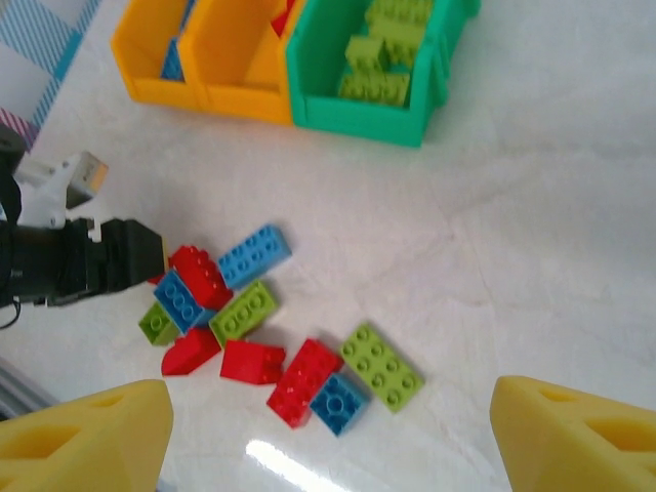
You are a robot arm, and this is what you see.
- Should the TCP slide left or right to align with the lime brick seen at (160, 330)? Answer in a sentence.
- I'd say left.
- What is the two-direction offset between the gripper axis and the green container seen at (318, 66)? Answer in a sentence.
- You'd move 0.7 centimetres left and 6.0 centimetres up.
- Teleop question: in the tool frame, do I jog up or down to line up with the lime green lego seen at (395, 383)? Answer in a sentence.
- Move the gripper down.
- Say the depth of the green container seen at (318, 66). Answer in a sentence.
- It's about 35.4 centimetres away.
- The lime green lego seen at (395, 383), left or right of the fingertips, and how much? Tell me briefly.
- Approximately 5.0 centimetres right.
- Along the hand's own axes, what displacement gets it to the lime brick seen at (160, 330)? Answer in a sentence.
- Shift 15.8 centimetres left, 16.7 centimetres down and 23.9 centimetres forward.
